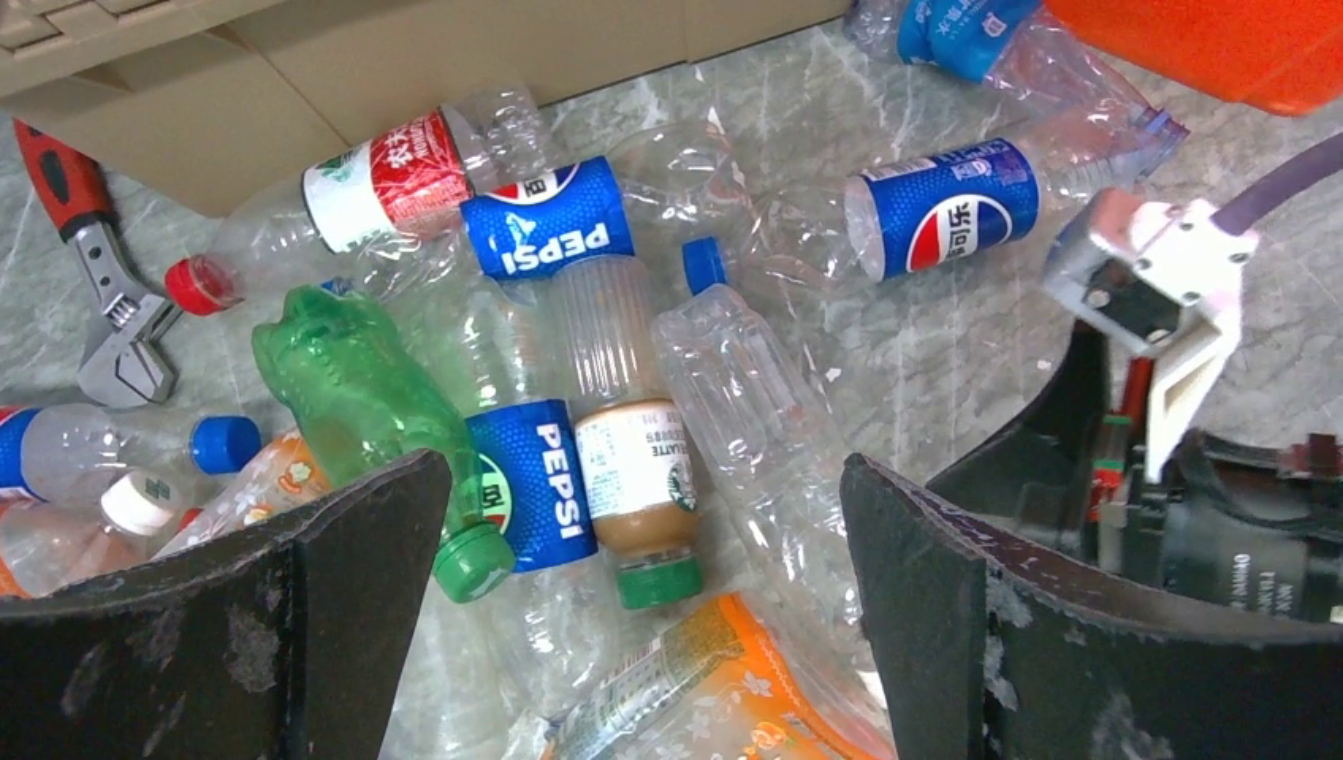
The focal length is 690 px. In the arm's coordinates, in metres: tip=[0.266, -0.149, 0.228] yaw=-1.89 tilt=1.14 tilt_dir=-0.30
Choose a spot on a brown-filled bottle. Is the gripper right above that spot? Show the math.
Brown-filled bottle: pixel (627, 431)
Going straight down, the gripper lands at: (670, 516)
Gap right in the image ≈ -0.020 m
Gap up in the image ≈ 0.039 m
Image right, in the arm's axes = (cos(yaw), sin(yaw)) = (cos(-1.89), sin(-1.89)) = (-0.314, -0.949)
Image up, in the arm's axes = (-sin(yaw), cos(yaw)) = (0.949, -0.314)
Move = gap right × image right + gap up × image up = -0.020 × (-0.314, -0.949) + 0.039 × (0.949, -0.314) = (0.043, 0.007) m
Goal = tip + move = (0.266, -0.149) + (0.043, 0.007) = (0.309, -0.142) m
Distance to move = √(0.043² + 0.007²) = 0.044 m
Lined up (within 0.02 m)? 0.044 ≥ 0.02, so no
